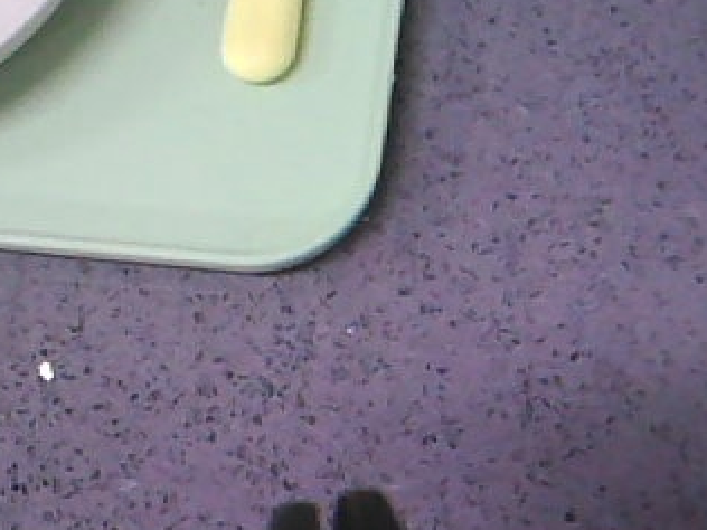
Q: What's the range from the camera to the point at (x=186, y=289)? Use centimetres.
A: Roughly 30.2 cm.
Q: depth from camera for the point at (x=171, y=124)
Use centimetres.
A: Roughly 31.9 cm.
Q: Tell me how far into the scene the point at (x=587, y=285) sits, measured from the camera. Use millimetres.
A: Roughly 295 mm.
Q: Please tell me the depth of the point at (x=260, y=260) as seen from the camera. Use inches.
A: Roughly 11.3 in.
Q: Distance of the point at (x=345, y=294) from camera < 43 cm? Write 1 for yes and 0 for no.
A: 1
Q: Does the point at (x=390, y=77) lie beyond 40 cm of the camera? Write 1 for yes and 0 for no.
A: 0
